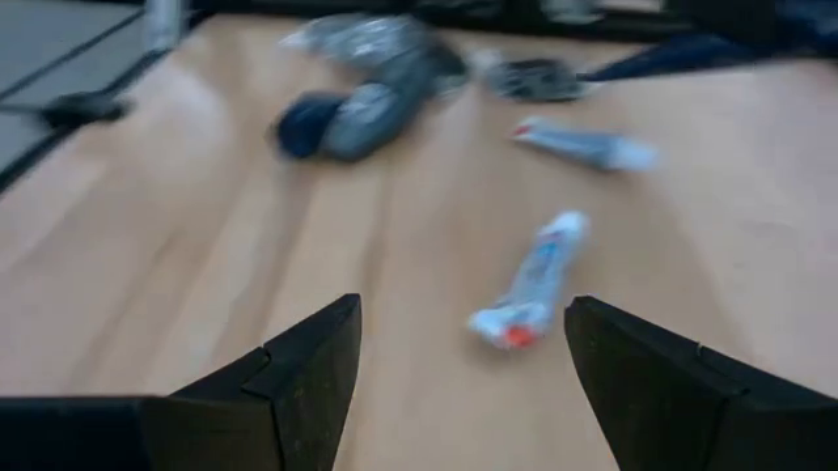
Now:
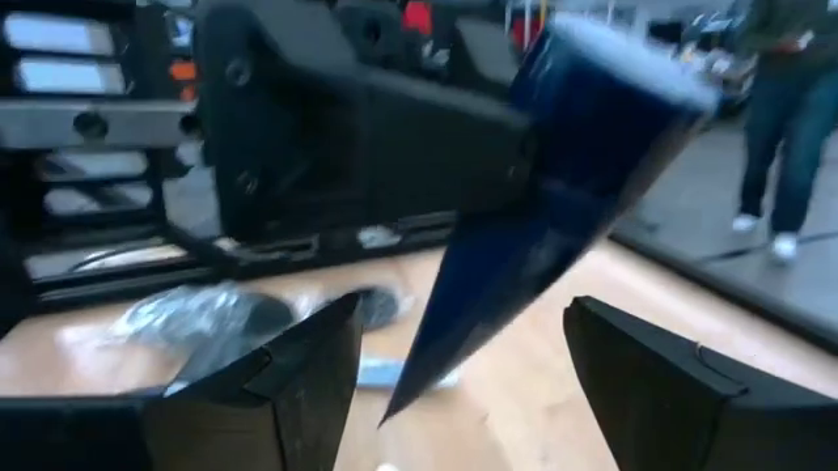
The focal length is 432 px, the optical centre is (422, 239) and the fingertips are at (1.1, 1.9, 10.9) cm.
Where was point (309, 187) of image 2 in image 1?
out of view
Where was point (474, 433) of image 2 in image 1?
[661, 223]
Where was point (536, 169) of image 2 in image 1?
out of view
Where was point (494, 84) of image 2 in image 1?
out of view
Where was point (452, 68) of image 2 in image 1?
out of view
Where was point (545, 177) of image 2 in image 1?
out of view
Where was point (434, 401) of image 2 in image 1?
[615, 181]
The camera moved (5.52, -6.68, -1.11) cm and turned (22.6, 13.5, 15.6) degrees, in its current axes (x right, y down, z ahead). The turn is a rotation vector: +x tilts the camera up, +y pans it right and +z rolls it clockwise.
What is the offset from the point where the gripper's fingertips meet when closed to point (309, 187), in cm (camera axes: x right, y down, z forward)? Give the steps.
Same point in image 1: out of view, so can't triangulate
Depth by eye ≈ 9.3 cm
Right of the camera = (x − centre x) × depth / focal length = (309 − 422) × 9.3 / 432 = -2.4 cm
Down from the camera = (y − centre y) × depth / focal length = (187 − 239) × 9.3 / 432 = -1.1 cm
From the fingertips = (right, down, depth) − fingertips = (-2.4, -1.1, 9.3) − (1.1, 1.9, 10.9) = (-3.5, -3.0, -1.6) cm
If I closed now, would that point be between the fingertips? no
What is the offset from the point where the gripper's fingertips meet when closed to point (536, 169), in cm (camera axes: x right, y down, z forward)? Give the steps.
Same point in image 1: out of view, so can't triangulate
Depth by eye ≈ 9.1 cm
Right of the camera = (x − centre x) × depth / focal length = (536 − 422) × 9.1 / 432 = 2.4 cm
Down from the camera = (y − centre y) × depth / focal length = (169 − 239) × 9.1 / 432 = -1.5 cm
From the fingertips = (right, down, depth) − fingertips = (2.4, -1.5, 9.1) − (1.1, 1.9, 10.9) = (1.3, -3.4, -1.8) cm
If I closed now, would that point be between the fingertips? no
